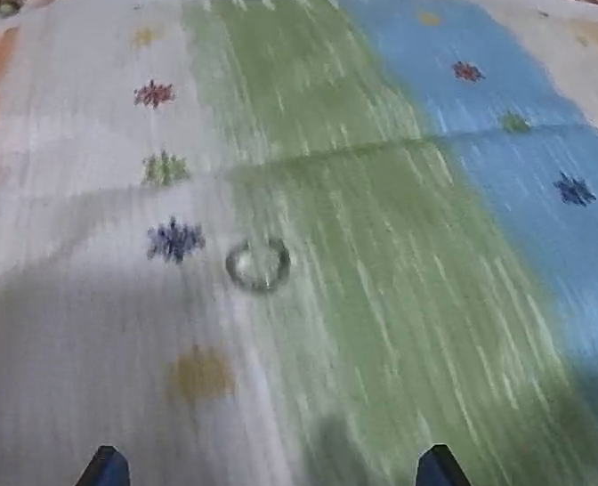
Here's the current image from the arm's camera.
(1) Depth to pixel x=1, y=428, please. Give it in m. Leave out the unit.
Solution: 0.149
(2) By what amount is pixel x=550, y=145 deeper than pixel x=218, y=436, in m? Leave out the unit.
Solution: 0.120
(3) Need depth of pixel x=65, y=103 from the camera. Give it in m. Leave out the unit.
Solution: 0.270
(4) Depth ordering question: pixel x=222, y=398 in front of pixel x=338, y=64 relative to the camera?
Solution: Yep
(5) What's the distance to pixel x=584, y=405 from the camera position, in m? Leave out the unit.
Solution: 0.172
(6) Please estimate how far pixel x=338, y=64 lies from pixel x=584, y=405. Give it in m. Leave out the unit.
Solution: 0.227
